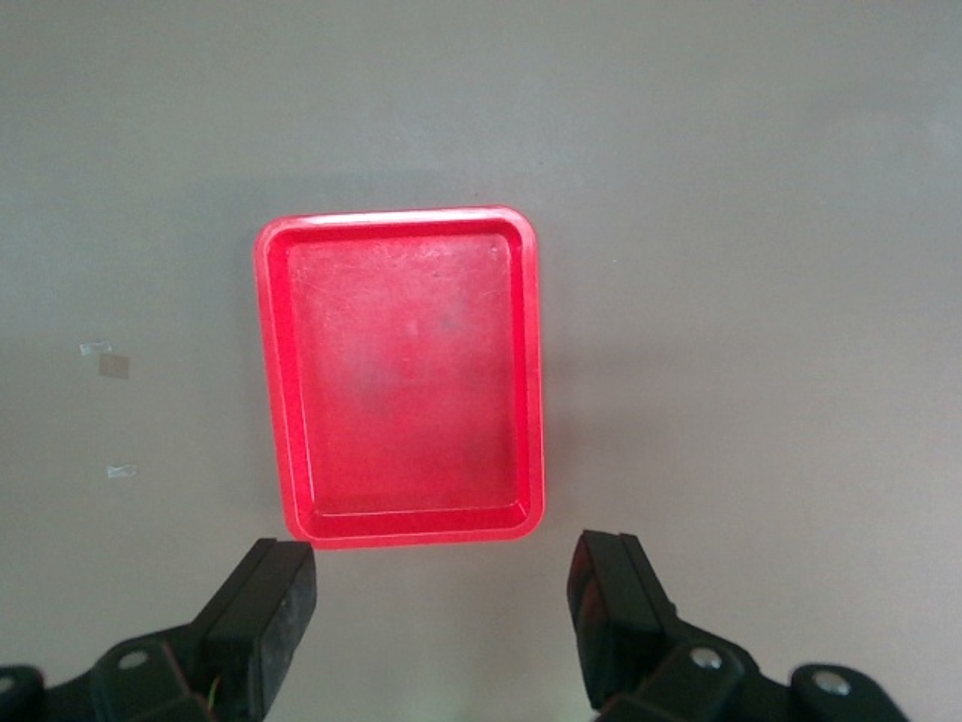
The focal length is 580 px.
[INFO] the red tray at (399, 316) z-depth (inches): 22.9
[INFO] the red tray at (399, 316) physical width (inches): 10.4
